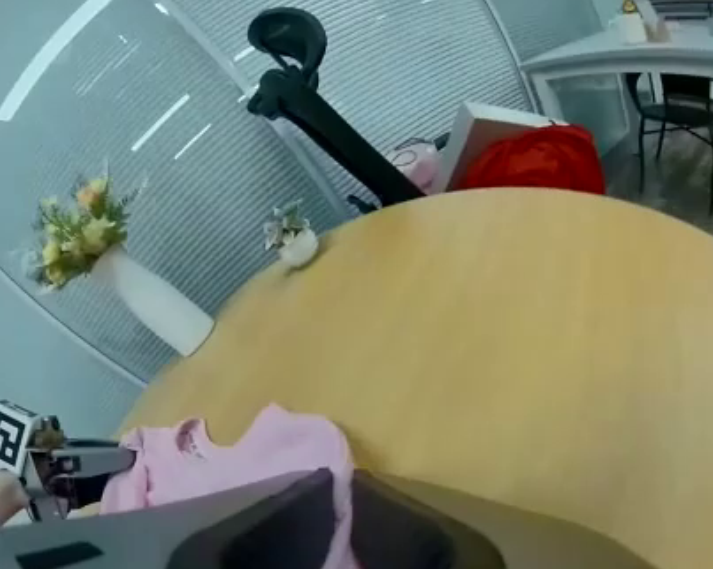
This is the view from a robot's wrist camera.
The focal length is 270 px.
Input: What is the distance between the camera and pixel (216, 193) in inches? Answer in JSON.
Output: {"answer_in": 32.4}
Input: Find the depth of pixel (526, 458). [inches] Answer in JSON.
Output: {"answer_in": 3.2}
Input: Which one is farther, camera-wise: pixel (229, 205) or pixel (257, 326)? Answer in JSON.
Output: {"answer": "pixel (229, 205)"}
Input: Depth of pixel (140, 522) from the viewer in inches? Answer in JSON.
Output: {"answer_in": 1.6}
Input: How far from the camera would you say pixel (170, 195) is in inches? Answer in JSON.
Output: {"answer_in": 30.2}
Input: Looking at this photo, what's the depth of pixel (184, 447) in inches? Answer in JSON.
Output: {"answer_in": 7.5}
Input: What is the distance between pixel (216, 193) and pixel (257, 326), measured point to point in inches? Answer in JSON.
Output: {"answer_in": 27.2}
